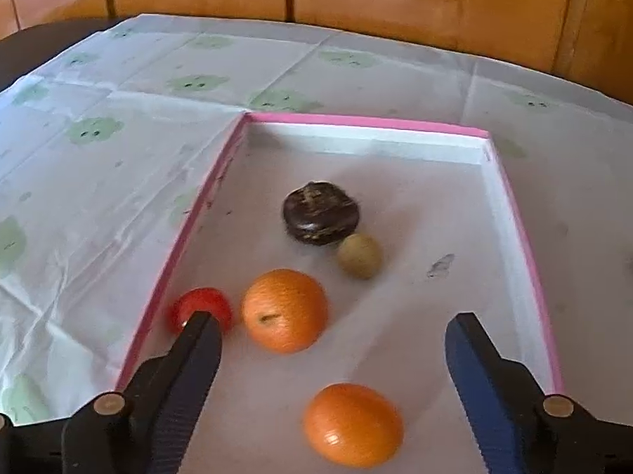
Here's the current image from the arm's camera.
Q1. Quick one: is the dark brown fruit at (321, 213) under 10 centimetres wide? Answer yes or no.
A1. Yes.

Q2. Does the small tan fruit at (360, 254) measure less than 4 centimetres from side to side? Answer yes or no.
A2. Yes.

